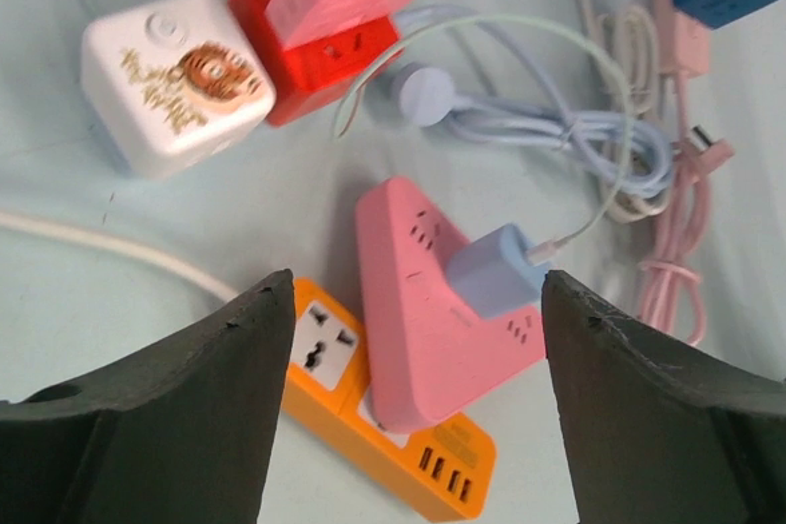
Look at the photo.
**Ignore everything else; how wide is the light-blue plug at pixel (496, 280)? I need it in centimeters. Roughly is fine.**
5 cm

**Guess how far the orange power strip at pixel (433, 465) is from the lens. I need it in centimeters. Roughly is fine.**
30 cm

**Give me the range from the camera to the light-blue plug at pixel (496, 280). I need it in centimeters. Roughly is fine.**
30 cm

